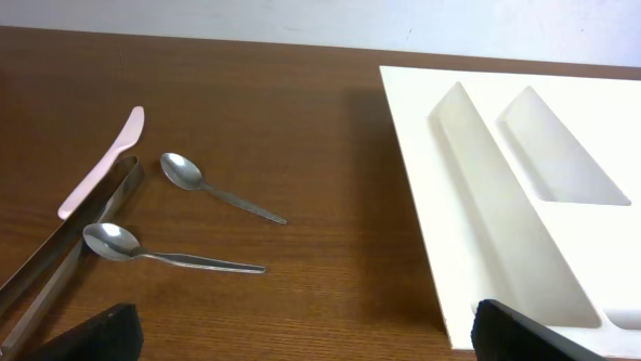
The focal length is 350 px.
[request] How far must the jaws travel forward to reach the level of the small spoon at (109,240) in cm? Just the number.
[reply] 15.2
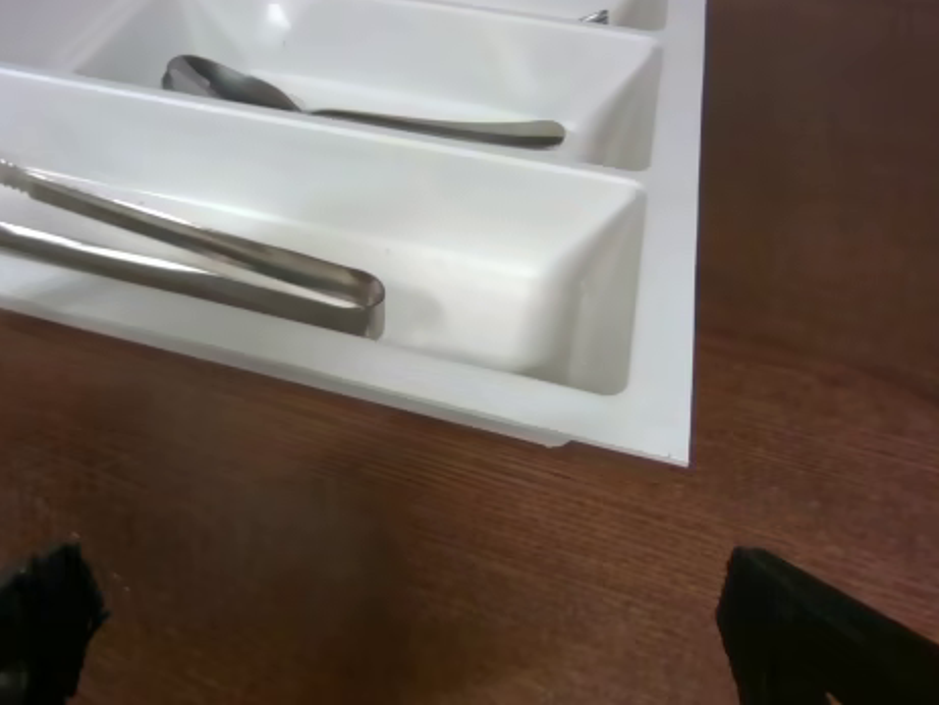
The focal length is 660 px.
[request] How far must the jaws travel forward to reach the level of the metal utensil at (318,294) in cm? Just the number.
[reply] 17.2
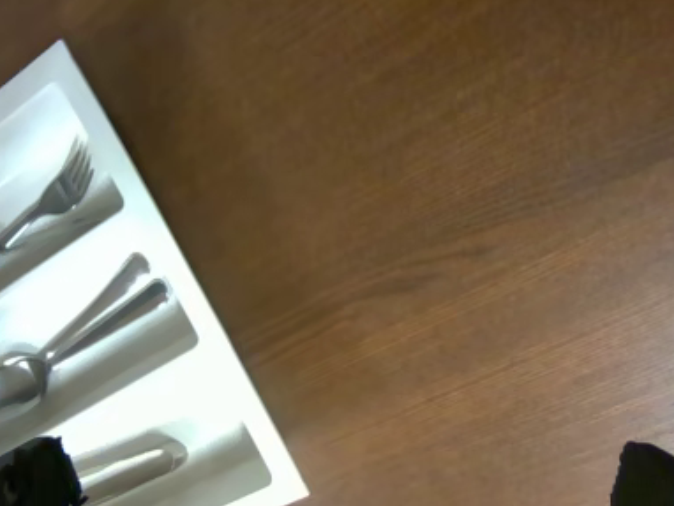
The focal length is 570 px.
[request] How far must the jaws travel forward to reach the level of the metal utensil at (9,392) in cm? Just the number.
[reply] 28.6
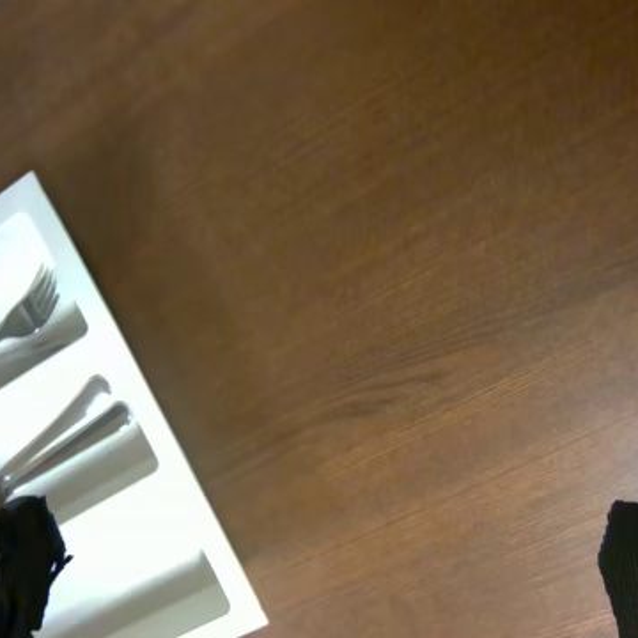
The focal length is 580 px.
[request] How far must the jaws travel forward to reach the level of the fork at (32,311) in cm? Just the number.
[reply] 32.3
